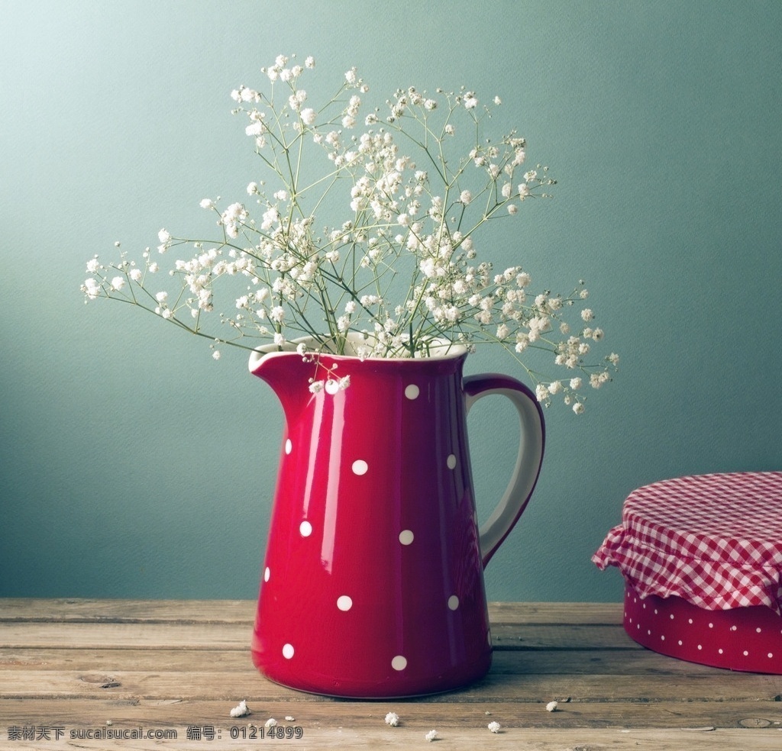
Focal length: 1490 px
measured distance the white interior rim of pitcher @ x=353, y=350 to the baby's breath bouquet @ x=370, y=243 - 6.6cm.
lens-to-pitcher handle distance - 92.2cm.
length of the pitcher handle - 11.8cm.
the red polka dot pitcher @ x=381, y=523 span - 19.5cm.
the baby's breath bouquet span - 31.8cm.
